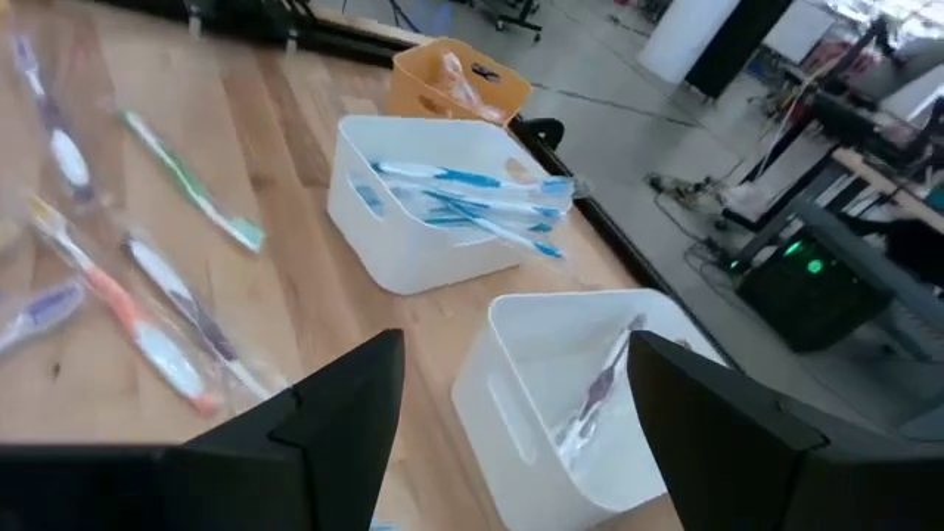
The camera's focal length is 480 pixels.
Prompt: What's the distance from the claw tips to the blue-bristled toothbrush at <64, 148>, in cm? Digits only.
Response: 38.8

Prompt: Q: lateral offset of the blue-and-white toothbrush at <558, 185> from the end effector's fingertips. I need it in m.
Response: right by 0.064

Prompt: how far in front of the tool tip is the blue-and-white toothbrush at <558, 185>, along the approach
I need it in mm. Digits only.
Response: 325

